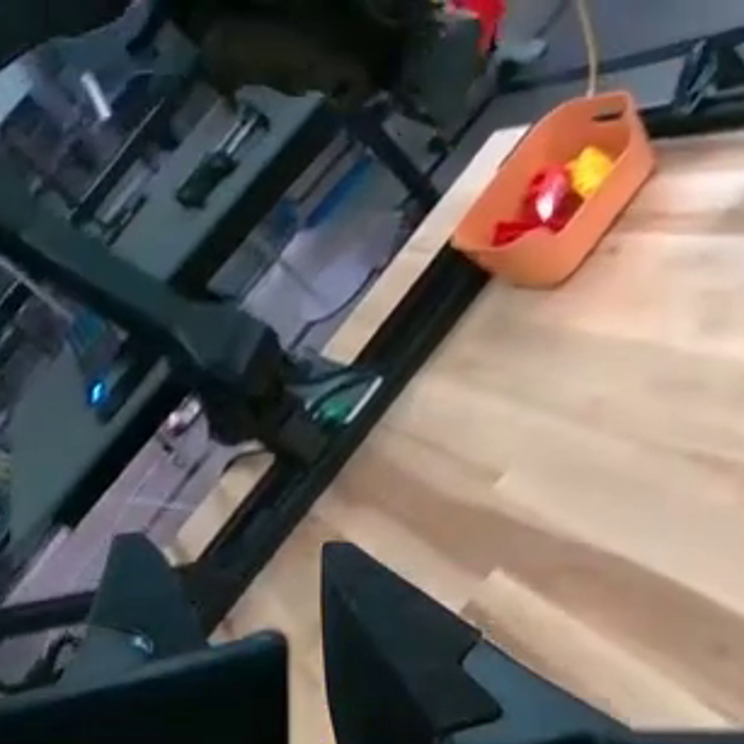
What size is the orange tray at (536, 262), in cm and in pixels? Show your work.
Physical span ≈ 16.5 cm
Edges: (495, 274), (631, 98)
Span in the image = √((631 − 495)² + (274 − 98)²) = 222 px
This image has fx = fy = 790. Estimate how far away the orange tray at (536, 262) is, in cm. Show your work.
Depth = focal length × physical span ÷ span in the image = 790 × 16.5 ÷ 222 = 58.7 cm
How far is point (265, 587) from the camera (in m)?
0.672
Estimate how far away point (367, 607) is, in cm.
8.9
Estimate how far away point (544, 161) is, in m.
0.672
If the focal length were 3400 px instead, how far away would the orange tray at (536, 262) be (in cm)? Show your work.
Depth = focal length × physical span ÷ span in the image = 3400 × 16.5 ÷ 222 = 252.7 cm
